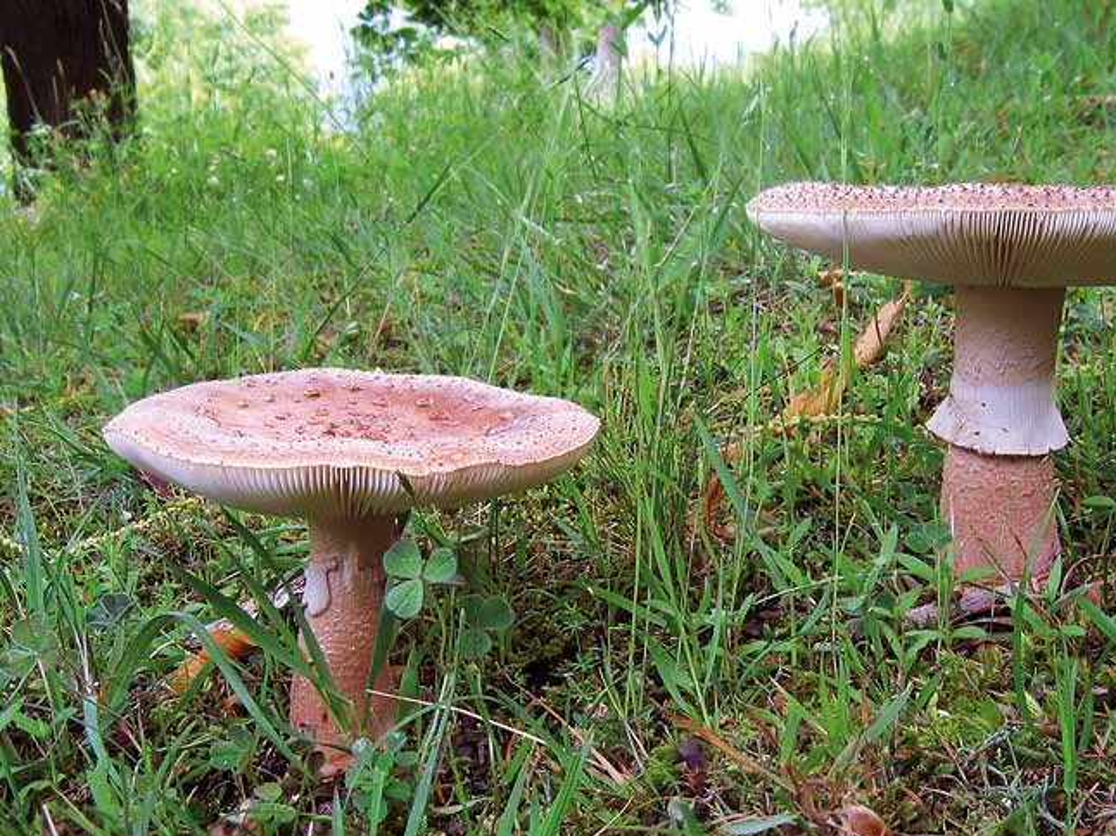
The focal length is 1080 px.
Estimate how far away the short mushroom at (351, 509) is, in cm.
27.0
